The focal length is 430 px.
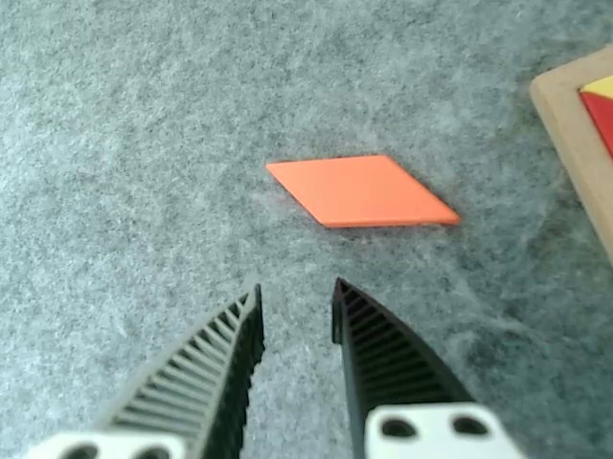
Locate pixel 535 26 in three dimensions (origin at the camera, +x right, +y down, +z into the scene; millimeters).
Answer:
(79, -72, 149)

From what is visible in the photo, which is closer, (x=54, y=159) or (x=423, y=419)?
(x=423, y=419)

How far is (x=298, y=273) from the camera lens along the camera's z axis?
0.16 m

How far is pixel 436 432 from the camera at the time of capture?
0.07 meters

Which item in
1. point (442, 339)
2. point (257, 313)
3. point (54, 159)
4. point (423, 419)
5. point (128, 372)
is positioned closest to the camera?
point (423, 419)

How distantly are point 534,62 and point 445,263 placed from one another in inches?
2.94

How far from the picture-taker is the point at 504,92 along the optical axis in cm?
14.8

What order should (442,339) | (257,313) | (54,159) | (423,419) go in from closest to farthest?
(423,419)
(257,313)
(442,339)
(54,159)

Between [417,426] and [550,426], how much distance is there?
0.272ft

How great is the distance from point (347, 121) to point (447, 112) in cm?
3.6

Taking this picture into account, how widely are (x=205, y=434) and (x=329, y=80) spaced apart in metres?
0.14

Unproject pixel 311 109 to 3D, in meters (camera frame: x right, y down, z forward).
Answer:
(0.003, -0.049, 0.170)

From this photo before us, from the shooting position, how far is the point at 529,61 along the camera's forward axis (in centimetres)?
14.7

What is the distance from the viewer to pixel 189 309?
0.17 m

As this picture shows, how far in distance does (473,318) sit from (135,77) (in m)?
0.18

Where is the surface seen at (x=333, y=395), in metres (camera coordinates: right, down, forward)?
(0.010, 0.055, 0.148)

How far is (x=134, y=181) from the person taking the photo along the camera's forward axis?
192mm

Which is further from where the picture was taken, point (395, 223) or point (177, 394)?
point (395, 223)

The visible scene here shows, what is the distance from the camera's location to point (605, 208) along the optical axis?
12.8 centimetres

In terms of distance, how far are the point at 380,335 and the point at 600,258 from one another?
0.08 metres

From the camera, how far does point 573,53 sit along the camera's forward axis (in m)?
0.14

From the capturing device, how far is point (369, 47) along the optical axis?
167 mm
